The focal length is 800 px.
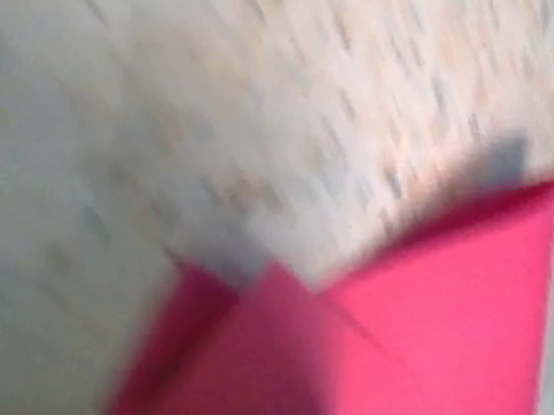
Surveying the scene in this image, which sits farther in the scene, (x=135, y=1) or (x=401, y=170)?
(x=401, y=170)

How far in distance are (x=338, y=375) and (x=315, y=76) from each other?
34 mm

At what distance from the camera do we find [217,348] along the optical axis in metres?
0.077

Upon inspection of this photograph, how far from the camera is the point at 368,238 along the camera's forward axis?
9.3cm

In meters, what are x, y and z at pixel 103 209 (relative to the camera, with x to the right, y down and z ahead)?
(-0.014, 0.000, 0.064)

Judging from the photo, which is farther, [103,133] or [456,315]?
[456,315]

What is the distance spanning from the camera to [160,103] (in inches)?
2.56

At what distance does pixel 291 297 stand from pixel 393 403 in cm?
2.6

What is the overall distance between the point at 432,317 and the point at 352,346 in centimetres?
1.5

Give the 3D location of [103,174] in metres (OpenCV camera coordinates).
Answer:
(-0.013, -0.003, 0.063)

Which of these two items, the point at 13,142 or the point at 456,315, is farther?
the point at 456,315

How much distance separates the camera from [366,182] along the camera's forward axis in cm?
9.0

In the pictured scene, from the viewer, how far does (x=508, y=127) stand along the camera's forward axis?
11.4 centimetres

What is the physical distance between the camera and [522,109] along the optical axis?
0.116 m

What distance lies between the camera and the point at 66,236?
2.42 inches

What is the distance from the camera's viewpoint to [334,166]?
8.5cm

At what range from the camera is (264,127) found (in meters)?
0.075

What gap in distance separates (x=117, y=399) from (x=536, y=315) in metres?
0.069

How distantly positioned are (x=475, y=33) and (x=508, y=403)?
0.179 ft

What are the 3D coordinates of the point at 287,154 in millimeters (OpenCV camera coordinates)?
(1, -5, 79)

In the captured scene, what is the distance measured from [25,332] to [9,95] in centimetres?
1.8
